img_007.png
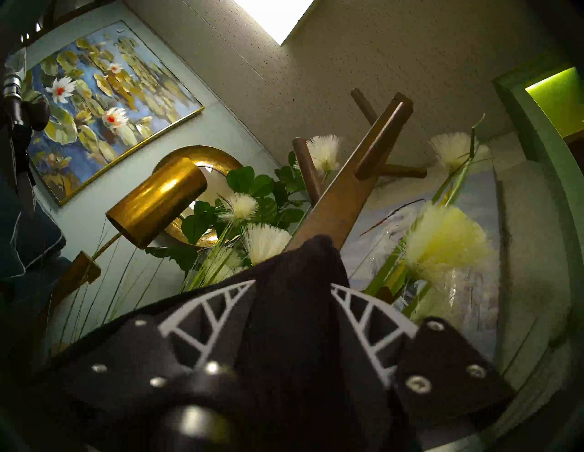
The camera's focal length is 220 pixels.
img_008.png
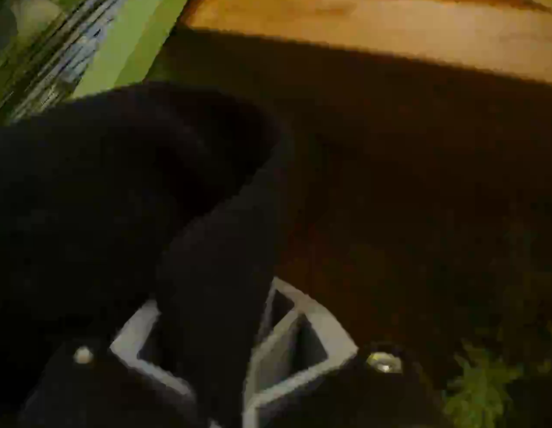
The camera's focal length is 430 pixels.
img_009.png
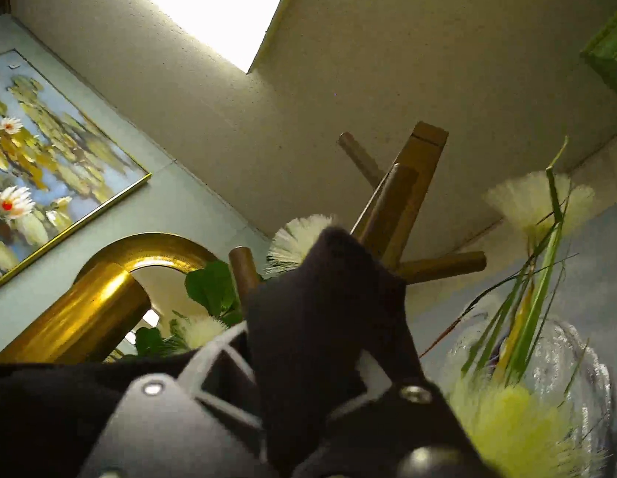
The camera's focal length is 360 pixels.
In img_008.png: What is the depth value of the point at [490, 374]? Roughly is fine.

Approximately 20 centimeters

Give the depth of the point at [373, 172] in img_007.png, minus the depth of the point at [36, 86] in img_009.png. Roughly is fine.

-130 centimeters

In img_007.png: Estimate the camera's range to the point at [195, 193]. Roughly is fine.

Approximately 103 centimeters

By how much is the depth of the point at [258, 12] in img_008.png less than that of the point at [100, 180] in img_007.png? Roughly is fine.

95 centimeters

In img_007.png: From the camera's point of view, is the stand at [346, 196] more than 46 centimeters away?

No

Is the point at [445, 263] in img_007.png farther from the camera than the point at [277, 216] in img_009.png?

No

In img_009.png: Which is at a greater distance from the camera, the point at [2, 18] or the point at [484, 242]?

The point at [2, 18]

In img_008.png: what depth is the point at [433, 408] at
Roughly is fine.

Approximately 7 centimeters

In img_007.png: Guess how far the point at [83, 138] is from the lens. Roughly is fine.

Approximately 114 centimeters

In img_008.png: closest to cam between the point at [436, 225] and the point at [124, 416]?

The point at [124, 416]

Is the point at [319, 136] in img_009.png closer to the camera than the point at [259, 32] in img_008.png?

No

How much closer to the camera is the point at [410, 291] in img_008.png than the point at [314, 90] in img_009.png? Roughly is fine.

93 centimeters

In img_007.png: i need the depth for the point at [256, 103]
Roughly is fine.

Approximately 162 centimeters

